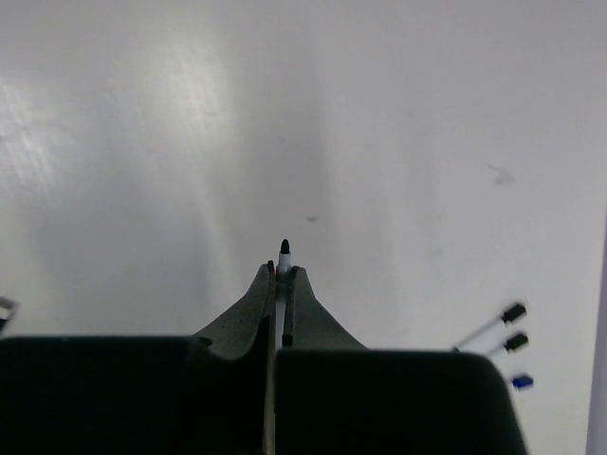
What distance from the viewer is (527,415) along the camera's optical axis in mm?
510

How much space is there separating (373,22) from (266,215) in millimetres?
167

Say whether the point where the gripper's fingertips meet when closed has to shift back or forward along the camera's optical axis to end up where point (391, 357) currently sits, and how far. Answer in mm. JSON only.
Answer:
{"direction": "back", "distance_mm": 115}

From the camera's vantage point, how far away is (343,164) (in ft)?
0.987

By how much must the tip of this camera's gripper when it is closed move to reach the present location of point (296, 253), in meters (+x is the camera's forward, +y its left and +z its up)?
(0.157, -0.001, -0.002)

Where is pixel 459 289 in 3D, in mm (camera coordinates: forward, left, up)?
(391, -166, -63)

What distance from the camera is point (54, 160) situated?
0.226 metres

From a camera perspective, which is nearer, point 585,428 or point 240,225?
point 240,225

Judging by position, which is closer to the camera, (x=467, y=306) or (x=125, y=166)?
(x=125, y=166)

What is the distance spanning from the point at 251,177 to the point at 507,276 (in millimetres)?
316

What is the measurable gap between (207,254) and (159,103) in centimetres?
11.0

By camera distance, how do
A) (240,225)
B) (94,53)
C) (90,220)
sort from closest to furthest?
(94,53) → (90,220) → (240,225)

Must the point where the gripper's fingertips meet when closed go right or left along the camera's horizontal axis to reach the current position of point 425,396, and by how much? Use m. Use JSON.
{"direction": "right", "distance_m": 0.017}

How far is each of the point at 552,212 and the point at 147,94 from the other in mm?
426

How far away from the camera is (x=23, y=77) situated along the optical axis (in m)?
0.210

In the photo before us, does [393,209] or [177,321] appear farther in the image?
[393,209]

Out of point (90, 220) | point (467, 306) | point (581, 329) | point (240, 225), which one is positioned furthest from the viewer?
point (581, 329)

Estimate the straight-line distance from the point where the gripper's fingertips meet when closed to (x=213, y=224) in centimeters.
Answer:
14.0

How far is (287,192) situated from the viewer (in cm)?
29.0

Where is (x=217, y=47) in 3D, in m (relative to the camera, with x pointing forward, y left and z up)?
(0.243, 0.056, 0.120)

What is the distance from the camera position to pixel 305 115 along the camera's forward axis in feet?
0.912

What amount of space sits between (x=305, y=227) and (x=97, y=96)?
17.0 centimetres

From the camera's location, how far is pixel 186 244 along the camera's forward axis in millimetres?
271

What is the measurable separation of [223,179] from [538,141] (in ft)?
1.056

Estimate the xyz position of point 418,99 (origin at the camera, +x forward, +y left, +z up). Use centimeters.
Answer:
(31.1, -9.8, 11.0)

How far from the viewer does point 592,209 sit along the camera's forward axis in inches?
17.30

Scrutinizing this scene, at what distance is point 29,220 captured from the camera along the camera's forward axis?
230 mm
